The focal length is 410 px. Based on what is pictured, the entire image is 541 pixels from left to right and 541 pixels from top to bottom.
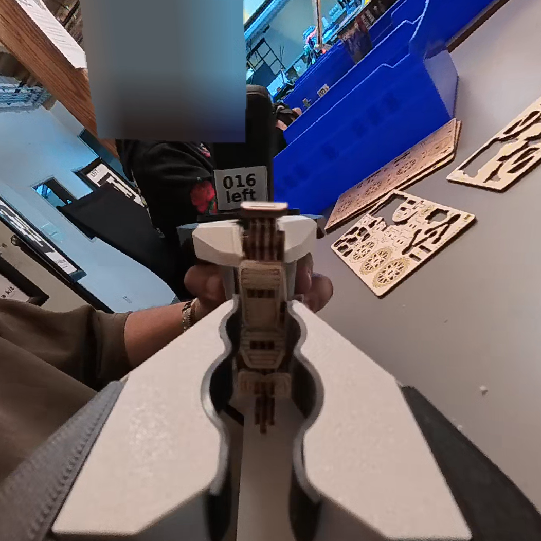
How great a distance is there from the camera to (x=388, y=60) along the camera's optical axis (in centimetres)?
67.8

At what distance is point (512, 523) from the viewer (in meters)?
0.06

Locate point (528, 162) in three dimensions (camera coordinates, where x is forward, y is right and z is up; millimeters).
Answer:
(328, 189, 75)

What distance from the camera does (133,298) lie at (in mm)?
4422

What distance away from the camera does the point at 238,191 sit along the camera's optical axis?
1.054ft

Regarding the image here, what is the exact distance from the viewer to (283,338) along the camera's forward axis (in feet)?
0.48

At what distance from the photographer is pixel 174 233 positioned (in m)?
1.29

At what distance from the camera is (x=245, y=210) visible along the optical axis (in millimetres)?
155

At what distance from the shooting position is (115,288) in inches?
169.59

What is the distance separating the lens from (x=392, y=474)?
0.225ft
